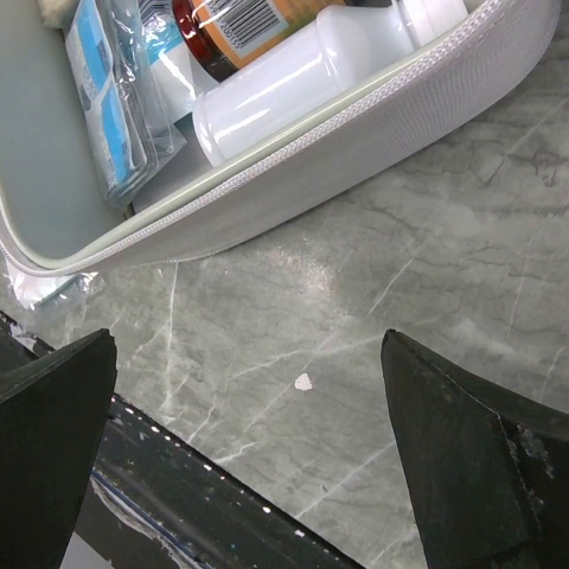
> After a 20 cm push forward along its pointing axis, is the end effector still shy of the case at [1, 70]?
No.
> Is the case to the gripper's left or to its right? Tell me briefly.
Left for the case.
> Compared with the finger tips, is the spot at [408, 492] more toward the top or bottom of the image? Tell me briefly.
The spot at [408, 492] is nearer the bottom of the image than the finger tips.
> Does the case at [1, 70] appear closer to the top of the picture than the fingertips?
Yes.
